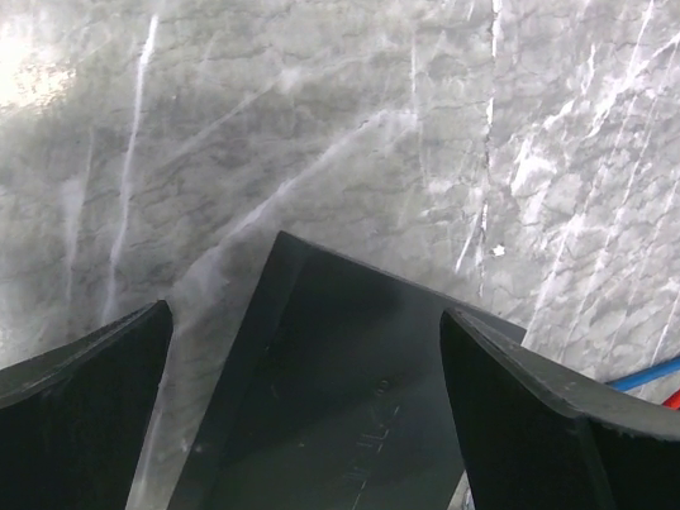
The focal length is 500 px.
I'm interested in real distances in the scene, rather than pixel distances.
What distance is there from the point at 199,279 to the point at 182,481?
69 millimetres

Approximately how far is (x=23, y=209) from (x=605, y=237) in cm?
23.8

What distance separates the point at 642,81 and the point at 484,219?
10.4cm

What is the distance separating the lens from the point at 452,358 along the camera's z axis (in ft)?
0.444

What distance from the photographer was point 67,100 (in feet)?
0.421

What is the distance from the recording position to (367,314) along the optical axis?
0.508 ft

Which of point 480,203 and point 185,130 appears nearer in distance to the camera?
point 185,130

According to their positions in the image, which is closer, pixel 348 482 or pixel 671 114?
pixel 348 482

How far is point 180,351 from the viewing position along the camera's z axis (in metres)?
0.157

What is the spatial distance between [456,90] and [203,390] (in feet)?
0.455

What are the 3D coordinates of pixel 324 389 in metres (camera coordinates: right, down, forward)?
(-0.005, 0.042, 0.154)

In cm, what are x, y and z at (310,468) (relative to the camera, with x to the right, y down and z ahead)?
(-0.9, 6.9, 15.8)

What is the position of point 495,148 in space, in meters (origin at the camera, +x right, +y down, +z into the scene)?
(0.061, -0.042, 0.197)

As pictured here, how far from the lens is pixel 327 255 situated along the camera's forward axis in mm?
145

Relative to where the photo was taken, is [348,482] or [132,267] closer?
[132,267]

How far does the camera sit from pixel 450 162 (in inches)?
7.42

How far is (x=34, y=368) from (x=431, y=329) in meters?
0.117

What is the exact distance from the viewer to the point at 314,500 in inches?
6.36

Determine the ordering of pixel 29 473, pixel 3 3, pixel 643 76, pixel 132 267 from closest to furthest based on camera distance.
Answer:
pixel 29 473 < pixel 3 3 < pixel 132 267 < pixel 643 76

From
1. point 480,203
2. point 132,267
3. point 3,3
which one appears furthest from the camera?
point 480,203

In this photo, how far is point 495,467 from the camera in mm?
101

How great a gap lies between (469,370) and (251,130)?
0.094m

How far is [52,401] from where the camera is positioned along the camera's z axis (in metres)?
0.085
